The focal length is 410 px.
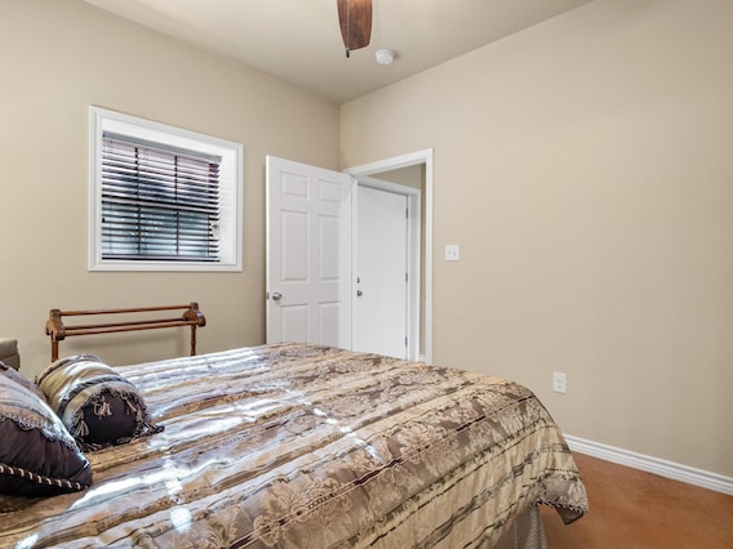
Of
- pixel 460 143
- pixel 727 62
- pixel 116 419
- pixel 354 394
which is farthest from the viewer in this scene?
pixel 460 143

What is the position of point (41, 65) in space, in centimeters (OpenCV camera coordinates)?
(-186, -121, 241)

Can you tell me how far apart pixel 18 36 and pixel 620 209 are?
11.6 ft

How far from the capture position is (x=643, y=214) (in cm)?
231

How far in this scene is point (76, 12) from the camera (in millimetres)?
2525

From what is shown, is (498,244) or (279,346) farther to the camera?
(498,244)

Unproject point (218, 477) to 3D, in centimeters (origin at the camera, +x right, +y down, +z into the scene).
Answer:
(-30, 41, 85)

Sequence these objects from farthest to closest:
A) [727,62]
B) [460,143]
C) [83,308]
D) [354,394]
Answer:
[460,143] → [83,308] → [727,62] → [354,394]

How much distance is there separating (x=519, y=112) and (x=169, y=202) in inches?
102

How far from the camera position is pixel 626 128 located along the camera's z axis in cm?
237

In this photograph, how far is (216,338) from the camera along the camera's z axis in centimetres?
318

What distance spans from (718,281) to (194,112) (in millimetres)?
3420

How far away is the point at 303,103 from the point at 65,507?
3579 millimetres

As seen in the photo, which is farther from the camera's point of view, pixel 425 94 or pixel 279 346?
pixel 425 94

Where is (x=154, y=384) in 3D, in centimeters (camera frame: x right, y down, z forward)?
(-77, 40, 152)

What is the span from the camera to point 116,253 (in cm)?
282

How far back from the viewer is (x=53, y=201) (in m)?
2.47

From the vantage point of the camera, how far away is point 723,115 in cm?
206

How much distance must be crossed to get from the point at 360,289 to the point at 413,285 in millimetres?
871

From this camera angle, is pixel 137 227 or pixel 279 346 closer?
pixel 279 346

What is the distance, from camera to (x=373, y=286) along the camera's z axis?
4.51 m

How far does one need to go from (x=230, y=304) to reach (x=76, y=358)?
1.95 m

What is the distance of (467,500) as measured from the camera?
1069 mm
